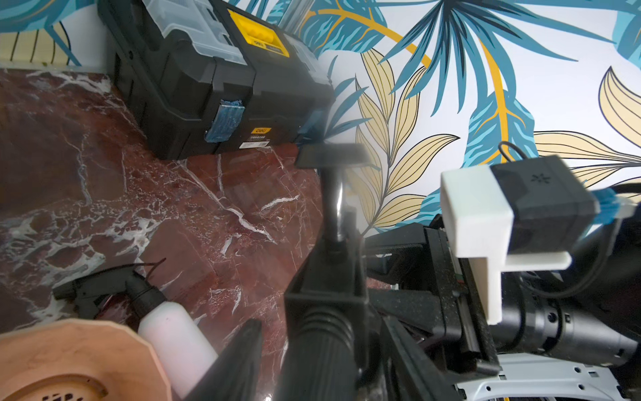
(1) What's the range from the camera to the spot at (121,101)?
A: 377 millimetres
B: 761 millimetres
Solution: A
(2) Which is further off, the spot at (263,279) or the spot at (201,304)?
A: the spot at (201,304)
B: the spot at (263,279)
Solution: B
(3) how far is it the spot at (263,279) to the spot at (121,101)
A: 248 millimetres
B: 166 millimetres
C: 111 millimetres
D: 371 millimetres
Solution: D
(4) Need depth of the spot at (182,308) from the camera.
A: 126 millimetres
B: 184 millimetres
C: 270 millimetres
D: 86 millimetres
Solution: C
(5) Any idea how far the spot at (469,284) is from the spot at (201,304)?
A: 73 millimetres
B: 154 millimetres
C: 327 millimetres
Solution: C
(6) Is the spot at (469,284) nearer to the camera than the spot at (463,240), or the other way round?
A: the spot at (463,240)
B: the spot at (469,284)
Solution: A
